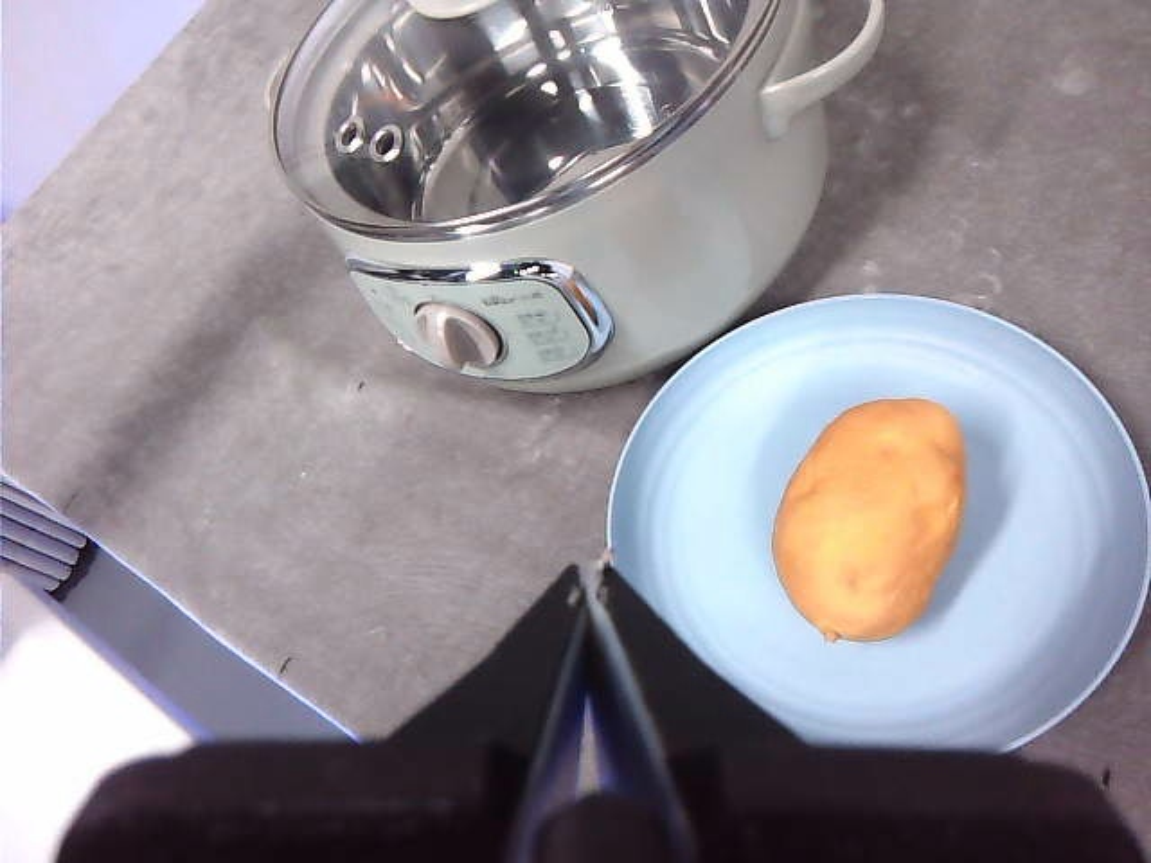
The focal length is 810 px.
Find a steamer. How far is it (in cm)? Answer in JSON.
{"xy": [558, 198], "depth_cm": 30.2}
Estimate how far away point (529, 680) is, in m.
0.09
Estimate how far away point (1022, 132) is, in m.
0.41
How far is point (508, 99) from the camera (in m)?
0.47
